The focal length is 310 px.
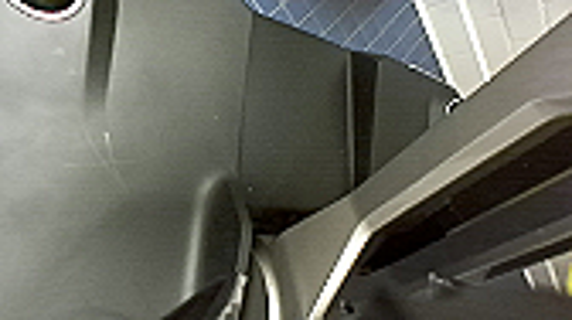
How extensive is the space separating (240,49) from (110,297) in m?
0.26

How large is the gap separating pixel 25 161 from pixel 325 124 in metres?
0.32

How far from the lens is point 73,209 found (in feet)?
0.79

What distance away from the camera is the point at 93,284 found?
0.25m

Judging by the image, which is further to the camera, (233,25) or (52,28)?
(233,25)

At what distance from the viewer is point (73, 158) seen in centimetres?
24.2

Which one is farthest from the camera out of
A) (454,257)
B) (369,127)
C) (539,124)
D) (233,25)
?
(369,127)

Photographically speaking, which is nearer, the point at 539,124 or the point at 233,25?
the point at 539,124

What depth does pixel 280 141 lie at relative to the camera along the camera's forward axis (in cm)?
37.5

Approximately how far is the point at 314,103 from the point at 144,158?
0.749 feet

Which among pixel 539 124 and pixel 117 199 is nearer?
pixel 539 124

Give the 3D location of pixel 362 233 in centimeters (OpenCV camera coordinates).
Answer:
(5.4, 4.3, 20.4)

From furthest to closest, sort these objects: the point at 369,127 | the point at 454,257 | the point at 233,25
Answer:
the point at 369,127
the point at 233,25
the point at 454,257

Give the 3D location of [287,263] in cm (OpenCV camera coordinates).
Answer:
(0.5, 7.7, 24.6)

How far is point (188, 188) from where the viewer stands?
0.29 meters

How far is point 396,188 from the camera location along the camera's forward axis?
188 millimetres

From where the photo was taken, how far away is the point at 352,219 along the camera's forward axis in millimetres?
209

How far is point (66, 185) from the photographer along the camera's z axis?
0.785 feet

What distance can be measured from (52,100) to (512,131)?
302 mm

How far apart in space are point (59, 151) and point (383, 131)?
36.7 cm

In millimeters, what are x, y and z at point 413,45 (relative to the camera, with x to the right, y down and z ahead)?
(372, -343, 855)

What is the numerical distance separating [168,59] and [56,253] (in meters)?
0.18

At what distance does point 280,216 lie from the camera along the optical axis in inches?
14.56
